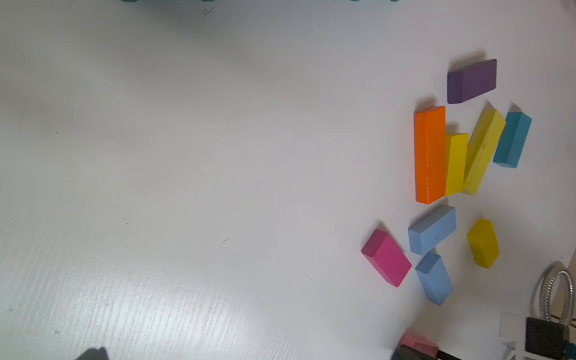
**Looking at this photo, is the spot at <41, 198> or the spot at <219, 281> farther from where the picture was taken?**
spot at <219, 281>

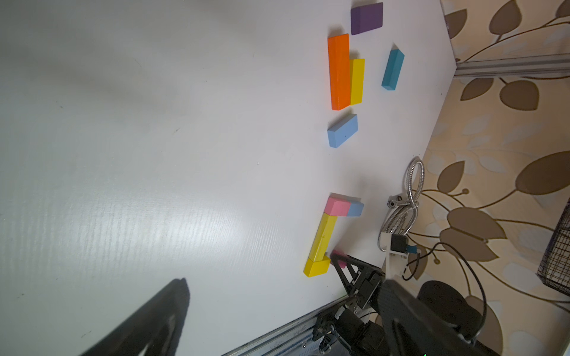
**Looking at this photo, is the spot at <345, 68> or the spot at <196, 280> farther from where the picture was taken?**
spot at <345, 68>

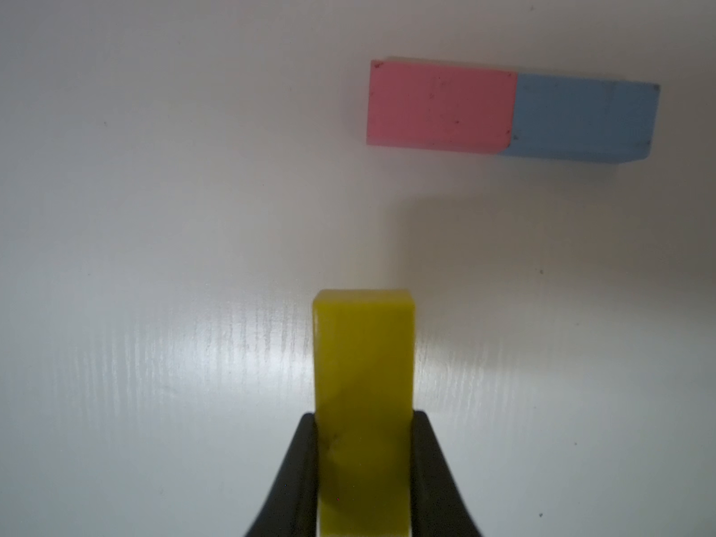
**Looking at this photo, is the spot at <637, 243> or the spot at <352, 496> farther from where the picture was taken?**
spot at <637, 243>

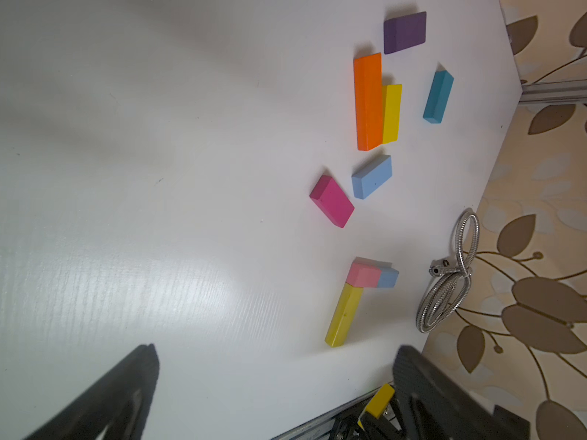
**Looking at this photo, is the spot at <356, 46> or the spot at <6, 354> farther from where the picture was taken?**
spot at <356, 46>

